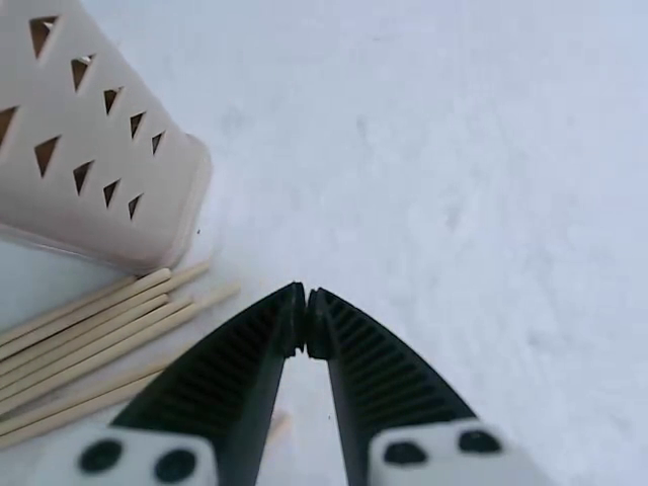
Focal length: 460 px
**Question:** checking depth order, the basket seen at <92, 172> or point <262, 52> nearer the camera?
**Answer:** the basket seen at <92, 172>

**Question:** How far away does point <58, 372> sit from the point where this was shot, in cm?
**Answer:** 20.8 cm

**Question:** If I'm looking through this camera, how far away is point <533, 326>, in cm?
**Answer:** 19.6 cm

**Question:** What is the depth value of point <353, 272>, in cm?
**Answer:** 20.9 cm

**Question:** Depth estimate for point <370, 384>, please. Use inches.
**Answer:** 3.8 in

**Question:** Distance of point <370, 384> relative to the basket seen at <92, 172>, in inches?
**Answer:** 4.3 in

